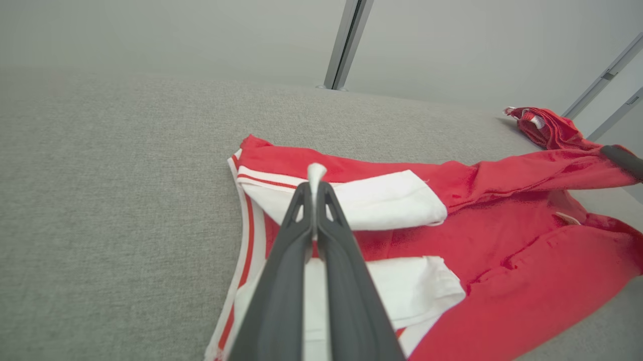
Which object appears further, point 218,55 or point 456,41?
point 456,41

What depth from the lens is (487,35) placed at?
0.70m

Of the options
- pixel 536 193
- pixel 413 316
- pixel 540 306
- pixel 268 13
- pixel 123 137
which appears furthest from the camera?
pixel 268 13

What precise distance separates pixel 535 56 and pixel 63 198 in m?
1.17

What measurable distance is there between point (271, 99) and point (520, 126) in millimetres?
474

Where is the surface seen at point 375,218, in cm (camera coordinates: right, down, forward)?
(3.2, 2.7, 14.5)

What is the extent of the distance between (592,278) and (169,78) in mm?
509

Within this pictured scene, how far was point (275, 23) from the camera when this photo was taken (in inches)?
22.31

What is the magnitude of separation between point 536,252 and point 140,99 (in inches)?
16.87

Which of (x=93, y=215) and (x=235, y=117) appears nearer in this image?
(x=93, y=215)

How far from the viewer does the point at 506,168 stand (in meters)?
0.25

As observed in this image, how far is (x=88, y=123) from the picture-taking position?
22.4 centimetres

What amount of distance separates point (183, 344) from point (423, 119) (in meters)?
0.39

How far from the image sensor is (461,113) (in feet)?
1.49

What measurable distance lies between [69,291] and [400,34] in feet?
2.52

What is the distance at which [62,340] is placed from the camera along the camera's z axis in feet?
0.37

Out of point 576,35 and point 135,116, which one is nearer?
point 135,116

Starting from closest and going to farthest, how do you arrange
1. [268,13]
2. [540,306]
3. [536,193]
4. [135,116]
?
[540,306], [135,116], [536,193], [268,13]

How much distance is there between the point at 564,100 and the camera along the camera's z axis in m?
0.97

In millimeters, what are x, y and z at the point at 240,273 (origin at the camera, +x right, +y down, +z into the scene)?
(-51, 63, 155)

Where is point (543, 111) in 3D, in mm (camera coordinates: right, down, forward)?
(404, -115, 435)

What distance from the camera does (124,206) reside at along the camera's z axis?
170 millimetres

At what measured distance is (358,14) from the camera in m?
0.60
